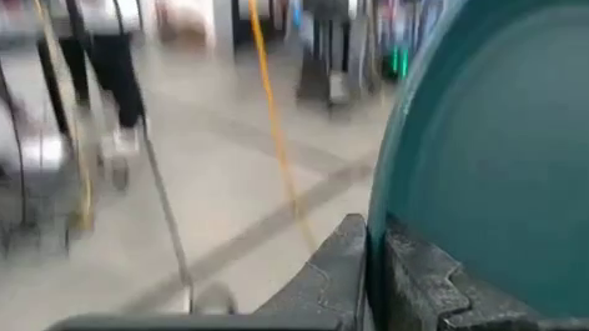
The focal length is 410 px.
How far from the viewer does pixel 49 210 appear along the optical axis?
242.1 cm

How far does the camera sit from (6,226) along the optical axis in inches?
89.10

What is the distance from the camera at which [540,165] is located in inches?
5.27

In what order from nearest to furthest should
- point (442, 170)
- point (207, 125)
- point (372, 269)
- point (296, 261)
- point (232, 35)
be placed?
point (372, 269)
point (442, 170)
point (296, 261)
point (207, 125)
point (232, 35)

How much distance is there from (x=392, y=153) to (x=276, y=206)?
2.389m

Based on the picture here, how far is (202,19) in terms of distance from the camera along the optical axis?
18.358 feet

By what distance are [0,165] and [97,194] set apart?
0.566 m

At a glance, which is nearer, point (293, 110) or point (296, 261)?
point (296, 261)

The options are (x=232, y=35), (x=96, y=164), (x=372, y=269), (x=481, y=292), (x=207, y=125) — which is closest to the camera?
(x=481, y=292)

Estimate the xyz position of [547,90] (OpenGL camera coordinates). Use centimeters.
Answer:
(8.8, 2.6, -13.3)

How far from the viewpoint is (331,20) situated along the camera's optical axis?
3838 mm

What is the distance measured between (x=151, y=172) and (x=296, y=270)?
1.407 metres

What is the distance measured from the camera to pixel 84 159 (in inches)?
118.44

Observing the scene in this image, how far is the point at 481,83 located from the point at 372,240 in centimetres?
7.3

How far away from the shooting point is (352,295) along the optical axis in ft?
0.211

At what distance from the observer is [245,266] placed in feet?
6.492

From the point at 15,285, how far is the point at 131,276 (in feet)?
1.567

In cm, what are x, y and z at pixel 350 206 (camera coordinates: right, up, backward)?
(34.4, -25.2, -245.5)

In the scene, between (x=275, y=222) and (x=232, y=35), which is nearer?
(x=275, y=222)

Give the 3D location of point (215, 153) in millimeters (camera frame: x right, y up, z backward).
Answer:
(-594, 94, -3154)

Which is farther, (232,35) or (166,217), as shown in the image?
(232,35)

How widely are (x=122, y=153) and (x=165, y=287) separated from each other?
1568 millimetres

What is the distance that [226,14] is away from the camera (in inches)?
220.03
